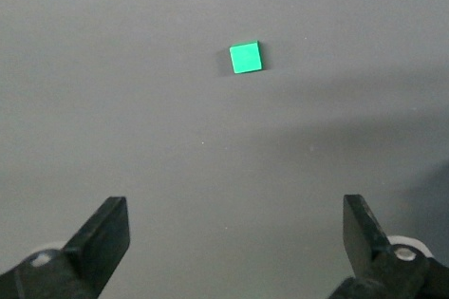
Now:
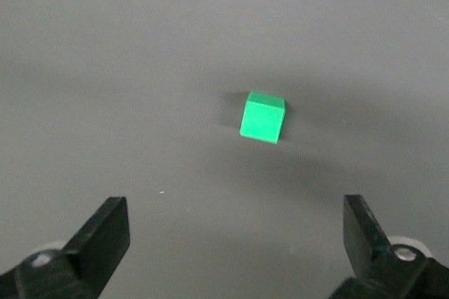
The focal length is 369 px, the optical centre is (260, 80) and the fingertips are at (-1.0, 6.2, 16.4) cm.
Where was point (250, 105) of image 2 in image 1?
[233, 51]
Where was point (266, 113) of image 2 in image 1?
[246, 51]
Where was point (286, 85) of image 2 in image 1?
[254, 30]
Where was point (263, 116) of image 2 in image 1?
[245, 54]
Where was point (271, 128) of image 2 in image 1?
[254, 60]
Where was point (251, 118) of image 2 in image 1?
[237, 59]
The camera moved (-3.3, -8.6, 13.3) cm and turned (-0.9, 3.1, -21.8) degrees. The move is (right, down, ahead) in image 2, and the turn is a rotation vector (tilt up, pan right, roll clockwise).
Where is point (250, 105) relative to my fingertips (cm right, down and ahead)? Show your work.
Match in image 1: (233, 51)
Lens distortion: small
Without the rotation = (233, 51) rotated by (0.9, -3.1, 21.8) degrees = (227, 33)
Disparity in y = 33 − 105 = -72 px
Pixels from centre = 33 − 80 = -47 px
Depth = (focal length × move down − pixels from centre × move ahead) / disparity = (369 × (-8.6) − (-47) × 13.3) / (-72) = (-3173.4 − (-625.1)) / (-72) = -2548.3 / (-72) = 35.4 cm
Right of the camera = (x − centre x) × depth / focal length = (250 − 260) × 35.4 / 369 = -1.0 cm
Down from the camera = (y − centre y) × depth / focal length = (105 − 80) × 35.4 / 369 = 2.4 cm
Offset = (right, down, depth) − fingertips = (-1.0, 2.4, 35.4) − (-1.0, 6.2, 16.4) = (0.0, -3.8, 19.0) cm
If I closed now, would that point be between the fingertips? no
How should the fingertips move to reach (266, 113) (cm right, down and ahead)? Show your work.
Match in image 1: (246, 51)
Lens distortion: small
Without the rotation = (246, 51) rotated by (0.9, -3.1, 21.8) degrees = (239, 38)
Disparity in y = 38 − 113 = -75 px
Pixels from centre = 38 − 80 = -42 px
Depth = (focal length × move down − pixels from centre × move ahead) / disparity = (369 × (-8.6) − (-42) × 13.3) / (-75) = (-3173.4 − (-558.6)) / (-75) = -2614.8 / (-75) = 34.9 cm
Right of the camera = (x − centre x) × depth / focal length = (266 − 260) × 34.9 / 369 = 0.6 cm
Down from the camera = (y − centre y) × depth / focal length = (113 − 80) × 34.9 / 369 = 3.1 cm
Offset = (right, down, depth) − fingertips = (0.6, 3.1, 34.9) − (-1.0, 6.2, 16.4) = (1.6, -3.1, 18.5) cm
If I closed now, would that point be between the fingertips? no
